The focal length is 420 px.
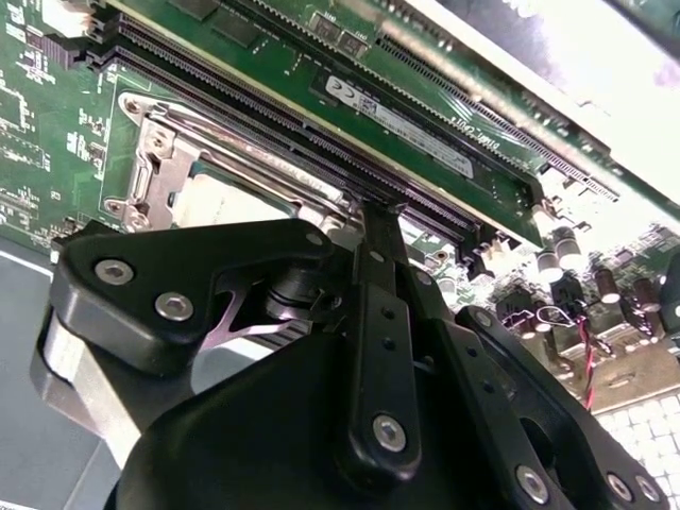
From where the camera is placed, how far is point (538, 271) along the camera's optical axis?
0.552 feet

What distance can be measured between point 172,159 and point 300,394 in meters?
0.109

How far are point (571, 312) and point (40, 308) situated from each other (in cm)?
23.8

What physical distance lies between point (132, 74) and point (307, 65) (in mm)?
64

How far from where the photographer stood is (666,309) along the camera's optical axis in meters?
0.160

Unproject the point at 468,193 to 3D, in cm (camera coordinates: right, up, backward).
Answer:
(3.5, 1.6, -11.2)

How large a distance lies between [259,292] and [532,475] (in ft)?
0.234

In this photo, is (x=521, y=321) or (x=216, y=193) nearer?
(x=216, y=193)

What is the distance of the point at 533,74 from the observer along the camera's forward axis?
49 millimetres

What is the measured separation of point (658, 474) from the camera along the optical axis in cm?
14.5

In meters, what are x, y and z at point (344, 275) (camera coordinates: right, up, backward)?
(0.002, -0.006, -0.115)

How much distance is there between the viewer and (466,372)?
8.3 centimetres

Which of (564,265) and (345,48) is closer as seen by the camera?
(345,48)

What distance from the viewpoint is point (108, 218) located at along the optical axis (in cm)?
18.7

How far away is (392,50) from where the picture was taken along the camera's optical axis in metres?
0.105

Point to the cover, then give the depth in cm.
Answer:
[160, 159], 15.4 cm

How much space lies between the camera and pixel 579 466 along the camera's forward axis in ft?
0.270

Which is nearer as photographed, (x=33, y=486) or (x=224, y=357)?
(x=33, y=486)
